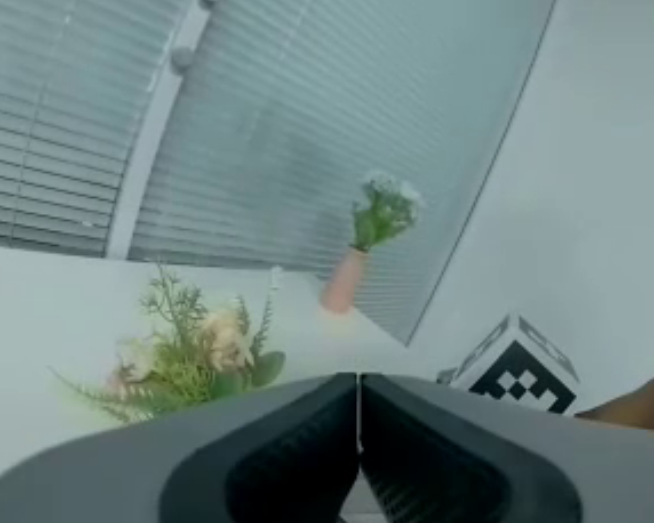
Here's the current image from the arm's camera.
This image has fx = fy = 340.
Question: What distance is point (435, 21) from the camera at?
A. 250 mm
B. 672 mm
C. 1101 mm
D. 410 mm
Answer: B

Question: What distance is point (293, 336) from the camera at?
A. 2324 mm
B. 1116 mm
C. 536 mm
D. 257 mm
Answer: C

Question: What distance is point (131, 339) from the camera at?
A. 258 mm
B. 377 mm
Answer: B

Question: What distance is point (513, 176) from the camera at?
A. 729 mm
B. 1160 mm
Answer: B

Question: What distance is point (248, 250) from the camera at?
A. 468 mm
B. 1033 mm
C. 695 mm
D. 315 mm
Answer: C

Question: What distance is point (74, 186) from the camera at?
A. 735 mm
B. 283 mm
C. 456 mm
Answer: C

